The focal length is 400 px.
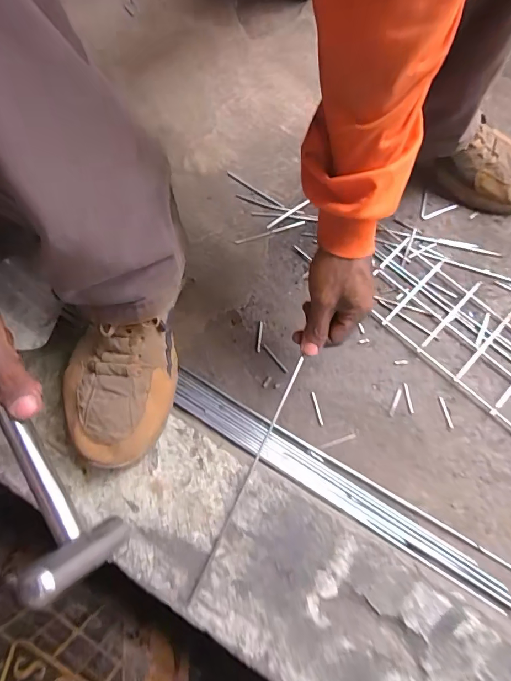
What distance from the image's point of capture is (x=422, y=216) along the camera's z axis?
0.582 meters

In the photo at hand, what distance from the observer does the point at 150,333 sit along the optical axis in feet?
1.237

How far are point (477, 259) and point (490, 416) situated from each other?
0.219 meters

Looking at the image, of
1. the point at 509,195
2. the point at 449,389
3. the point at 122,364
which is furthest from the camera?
the point at 509,195

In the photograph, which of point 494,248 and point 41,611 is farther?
point 494,248

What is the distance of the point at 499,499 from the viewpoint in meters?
0.464

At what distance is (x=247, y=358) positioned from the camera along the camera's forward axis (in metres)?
0.523

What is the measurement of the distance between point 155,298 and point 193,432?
0.478 feet

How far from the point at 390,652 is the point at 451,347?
0.342m

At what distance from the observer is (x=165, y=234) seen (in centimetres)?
33.1

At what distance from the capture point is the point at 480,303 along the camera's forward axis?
1.762ft

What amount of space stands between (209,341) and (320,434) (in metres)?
0.183

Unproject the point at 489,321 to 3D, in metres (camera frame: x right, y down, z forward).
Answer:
(0.309, -0.025, 0.528)

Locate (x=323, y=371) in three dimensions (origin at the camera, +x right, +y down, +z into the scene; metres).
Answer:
(0.087, 0.039, 0.513)

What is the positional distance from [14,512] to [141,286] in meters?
0.350

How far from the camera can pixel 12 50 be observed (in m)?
0.175

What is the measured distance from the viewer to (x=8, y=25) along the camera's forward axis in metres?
0.169

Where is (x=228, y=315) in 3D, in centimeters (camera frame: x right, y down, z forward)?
(-3.6, -3.3, 53.7)

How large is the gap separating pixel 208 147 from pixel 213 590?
59.1 cm

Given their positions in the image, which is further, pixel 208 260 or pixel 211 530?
pixel 208 260

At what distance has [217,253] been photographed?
1.854 feet

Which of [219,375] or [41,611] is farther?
[219,375]

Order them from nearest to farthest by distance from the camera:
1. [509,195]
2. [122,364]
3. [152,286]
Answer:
[152,286] → [122,364] → [509,195]
